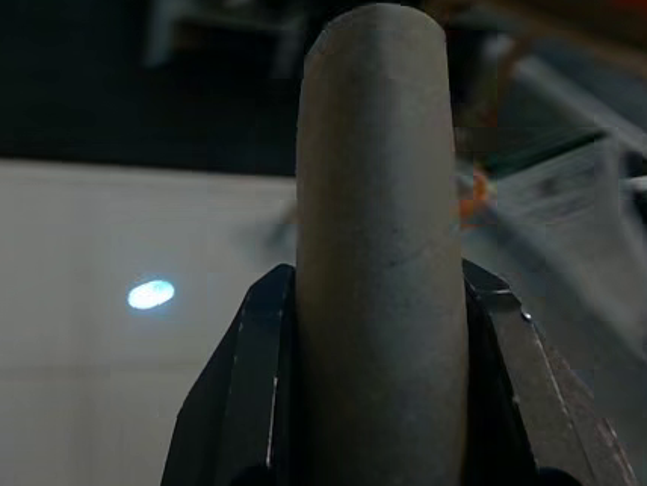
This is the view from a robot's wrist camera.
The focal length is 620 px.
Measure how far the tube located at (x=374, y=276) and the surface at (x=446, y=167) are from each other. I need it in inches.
About 0.8 inches.
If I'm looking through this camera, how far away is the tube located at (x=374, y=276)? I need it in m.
About 0.075 metres.
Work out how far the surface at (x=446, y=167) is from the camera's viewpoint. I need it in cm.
About 8.5 centimetres.
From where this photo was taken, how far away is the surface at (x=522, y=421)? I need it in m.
About 0.065 metres.
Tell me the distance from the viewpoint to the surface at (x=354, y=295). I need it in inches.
About 2.9 inches.
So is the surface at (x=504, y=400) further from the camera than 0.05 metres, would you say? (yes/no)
Yes.
